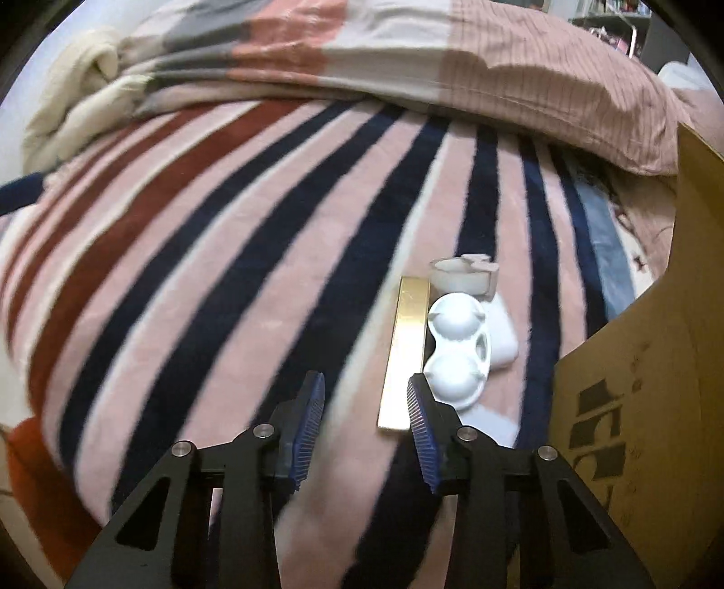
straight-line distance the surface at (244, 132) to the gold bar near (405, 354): 31.5 cm
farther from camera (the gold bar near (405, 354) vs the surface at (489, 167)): the surface at (489, 167)
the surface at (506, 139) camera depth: 32.2 cm
